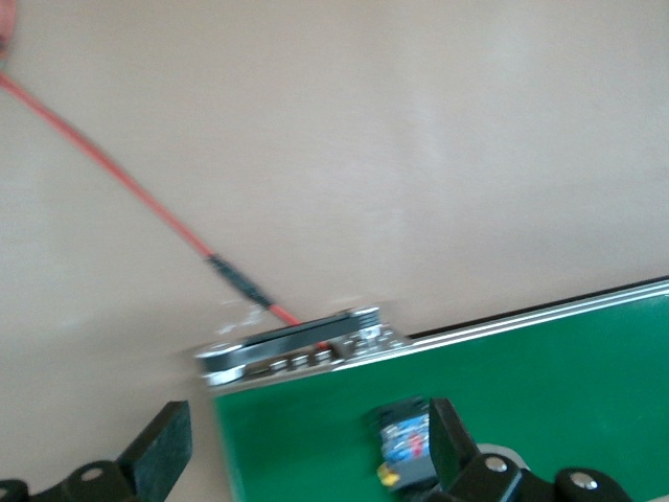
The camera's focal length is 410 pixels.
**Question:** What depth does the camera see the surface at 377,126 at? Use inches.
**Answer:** approx. 12.9 inches

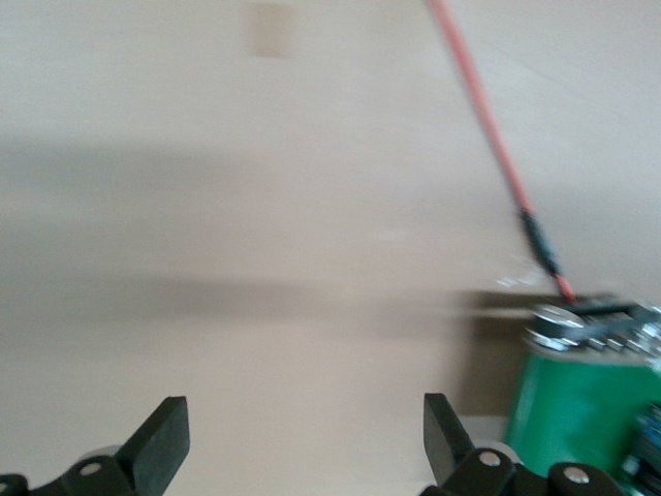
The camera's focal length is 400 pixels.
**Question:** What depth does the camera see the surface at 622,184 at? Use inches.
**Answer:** approx. 11.9 inches

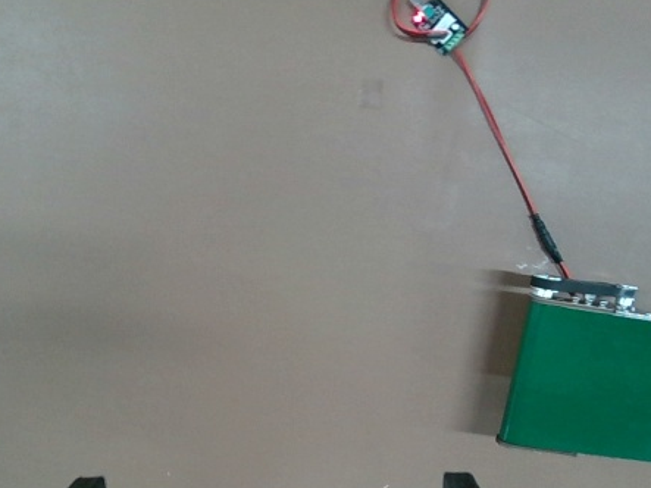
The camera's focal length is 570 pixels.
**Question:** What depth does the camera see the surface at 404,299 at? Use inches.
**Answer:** approx. 24.5 inches

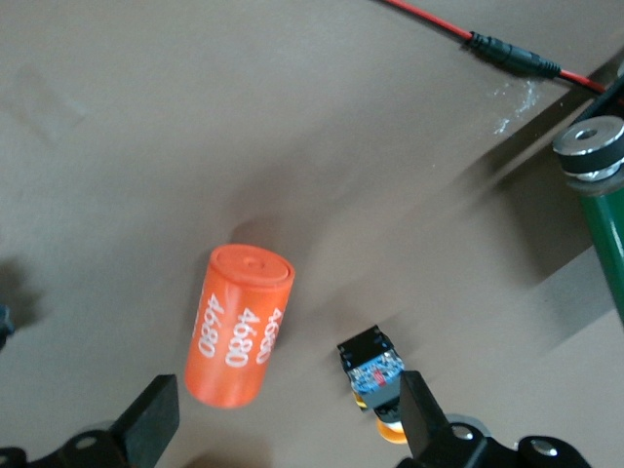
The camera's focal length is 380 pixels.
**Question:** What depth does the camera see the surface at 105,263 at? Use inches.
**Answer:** approx. 8.2 inches

